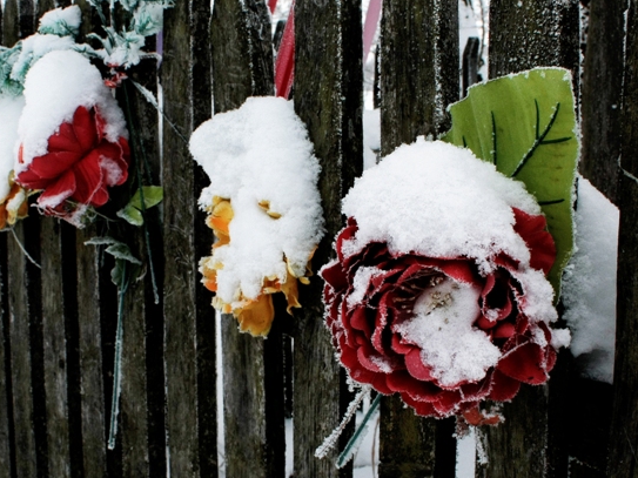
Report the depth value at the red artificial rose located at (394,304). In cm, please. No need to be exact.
52
